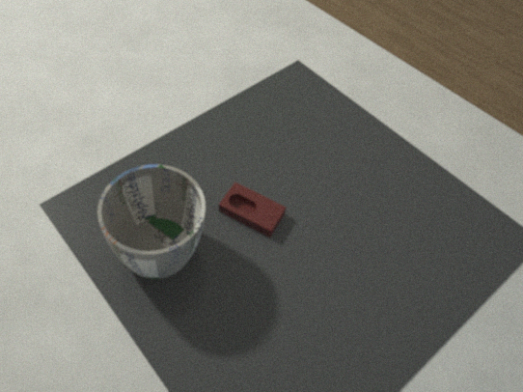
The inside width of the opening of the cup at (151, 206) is 88 mm.
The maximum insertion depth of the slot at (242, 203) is 10 mm.
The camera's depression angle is 55 degrees.
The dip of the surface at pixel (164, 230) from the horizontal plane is 0 degrees.
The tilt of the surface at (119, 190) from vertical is 4 degrees.
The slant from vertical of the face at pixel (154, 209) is 16 degrees.
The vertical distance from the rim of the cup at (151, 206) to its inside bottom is 70 mm.
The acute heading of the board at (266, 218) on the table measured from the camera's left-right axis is 28 degrees.
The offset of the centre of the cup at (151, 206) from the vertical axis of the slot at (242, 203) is 97 mm.
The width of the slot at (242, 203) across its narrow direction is 17 mm.
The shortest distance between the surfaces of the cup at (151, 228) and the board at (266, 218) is 36 mm.
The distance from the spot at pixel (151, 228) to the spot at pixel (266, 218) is 117 mm.
